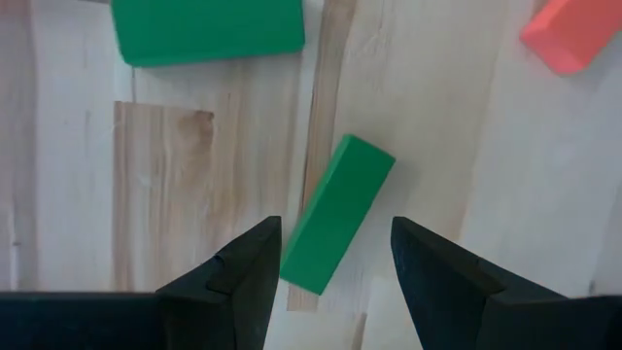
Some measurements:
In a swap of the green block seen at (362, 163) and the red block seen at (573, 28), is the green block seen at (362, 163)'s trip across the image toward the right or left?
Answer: right
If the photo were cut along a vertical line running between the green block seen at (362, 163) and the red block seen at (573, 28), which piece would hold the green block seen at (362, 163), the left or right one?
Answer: left
